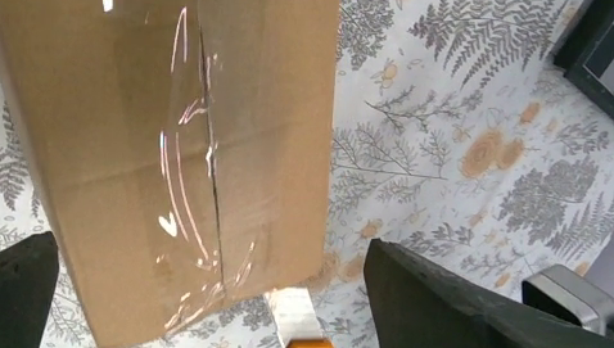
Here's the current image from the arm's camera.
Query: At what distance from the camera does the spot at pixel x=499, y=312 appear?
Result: 3.9 inches.
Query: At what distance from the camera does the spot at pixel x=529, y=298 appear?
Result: 12.6 inches.
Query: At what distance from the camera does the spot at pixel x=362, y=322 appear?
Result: 20.4 inches.
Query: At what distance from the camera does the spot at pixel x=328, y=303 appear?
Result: 18.5 inches.
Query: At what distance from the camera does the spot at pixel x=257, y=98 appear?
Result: 6.5 inches.
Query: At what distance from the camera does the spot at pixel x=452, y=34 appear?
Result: 15.5 inches.
